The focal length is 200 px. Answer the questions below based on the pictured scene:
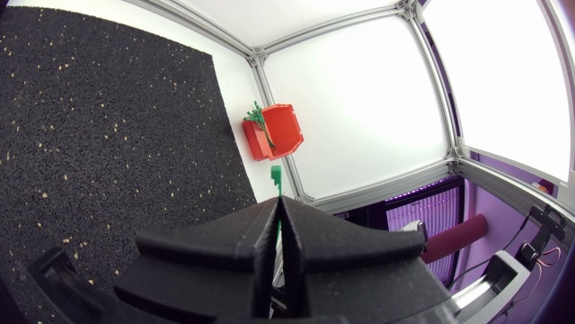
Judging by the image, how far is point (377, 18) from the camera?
2.261ft

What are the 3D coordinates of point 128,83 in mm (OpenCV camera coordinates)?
(-229, -96, 236)

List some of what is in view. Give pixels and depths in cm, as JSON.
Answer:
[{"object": "red box", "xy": [273, 130], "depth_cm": 76.1}]

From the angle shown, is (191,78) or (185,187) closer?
(185,187)

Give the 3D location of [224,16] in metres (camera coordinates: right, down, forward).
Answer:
(-0.170, -0.402, 0.522)

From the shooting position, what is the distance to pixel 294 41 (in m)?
0.787

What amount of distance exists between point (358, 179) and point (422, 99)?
45.3 cm

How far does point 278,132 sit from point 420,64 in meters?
0.691

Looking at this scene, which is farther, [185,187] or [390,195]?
[390,195]

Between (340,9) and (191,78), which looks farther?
(340,9)

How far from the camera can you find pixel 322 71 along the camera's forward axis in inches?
31.60

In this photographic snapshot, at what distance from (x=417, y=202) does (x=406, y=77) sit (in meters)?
2.264

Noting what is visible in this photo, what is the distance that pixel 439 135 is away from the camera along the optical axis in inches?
27.25

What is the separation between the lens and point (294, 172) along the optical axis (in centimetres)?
87.4

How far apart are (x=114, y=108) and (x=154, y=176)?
0.375 feet

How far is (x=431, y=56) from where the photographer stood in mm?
627

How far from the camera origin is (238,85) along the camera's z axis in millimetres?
661

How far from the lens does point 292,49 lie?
32.30 inches
